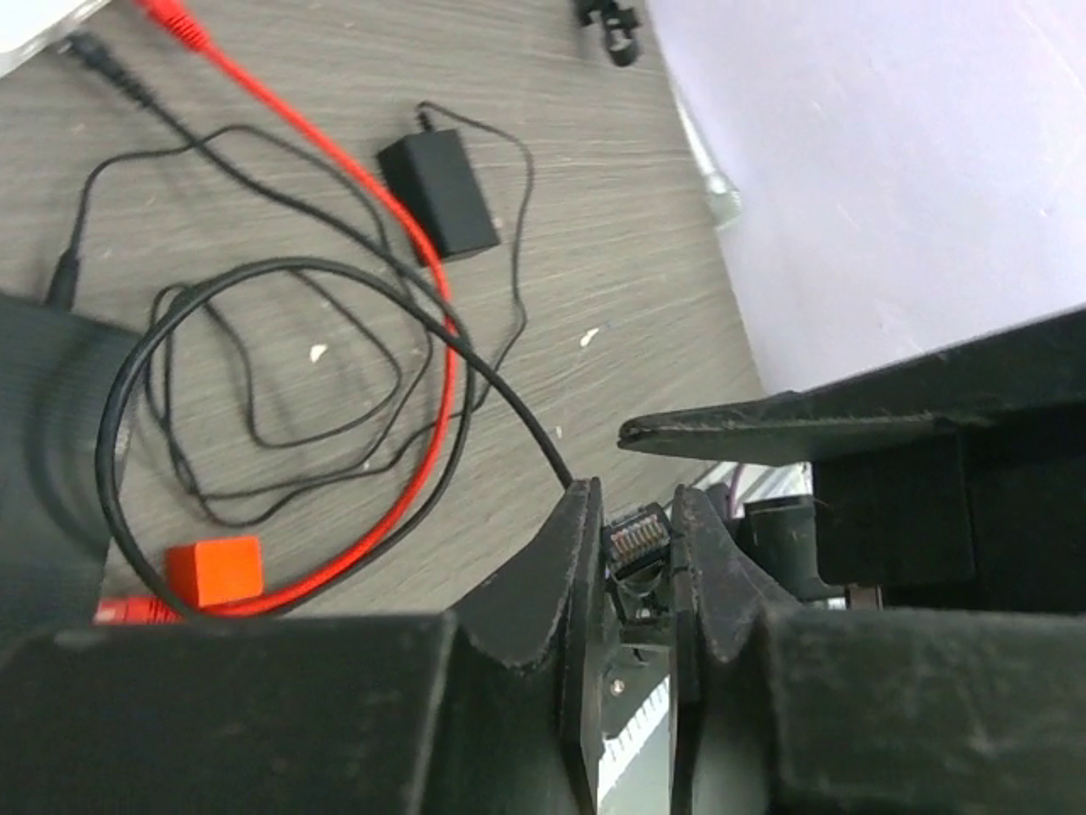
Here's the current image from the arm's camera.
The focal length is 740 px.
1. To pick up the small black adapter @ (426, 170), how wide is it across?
I'd put it at 0.046 meters.
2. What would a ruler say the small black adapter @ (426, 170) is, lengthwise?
It comes to about 0.072 meters.
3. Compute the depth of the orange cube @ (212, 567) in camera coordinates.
0.286 meters.
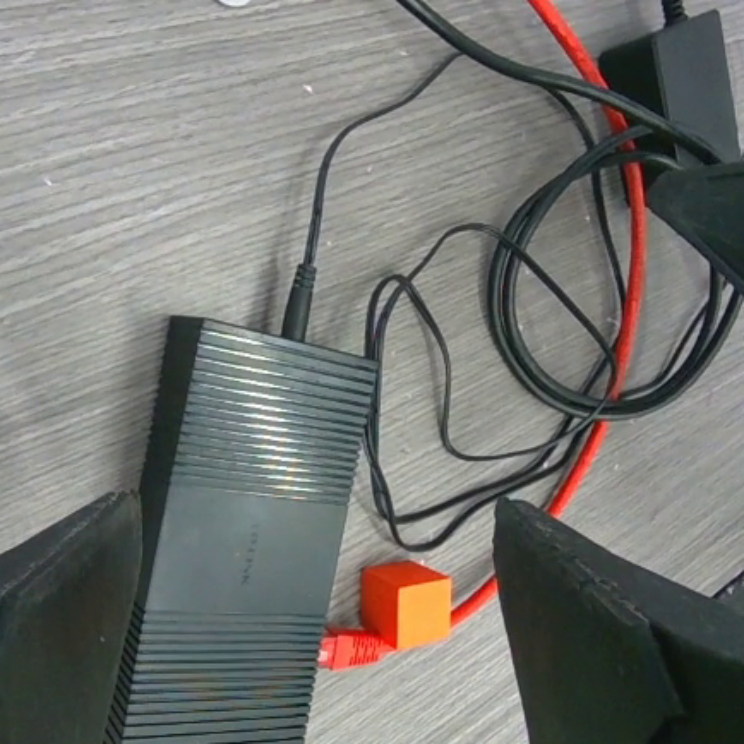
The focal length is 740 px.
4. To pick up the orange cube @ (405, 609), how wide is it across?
I'd put it at 0.033 meters.
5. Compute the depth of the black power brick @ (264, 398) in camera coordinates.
0.231 meters.
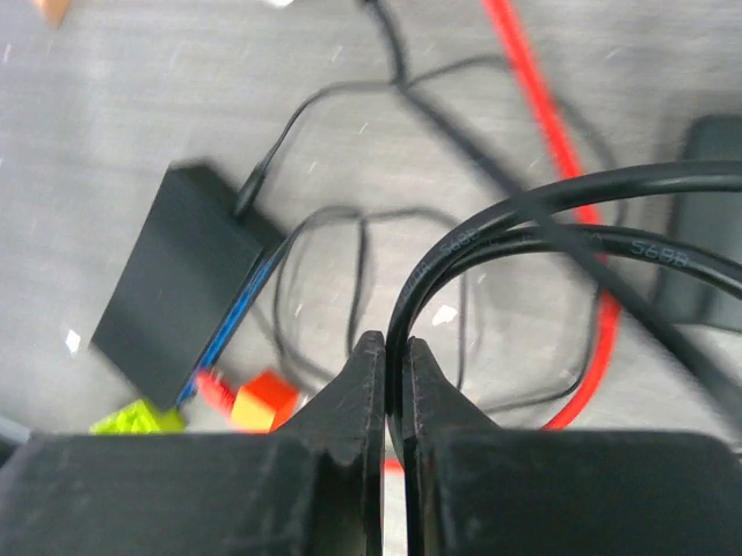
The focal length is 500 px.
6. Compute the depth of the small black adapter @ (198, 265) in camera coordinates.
0.255 meters.
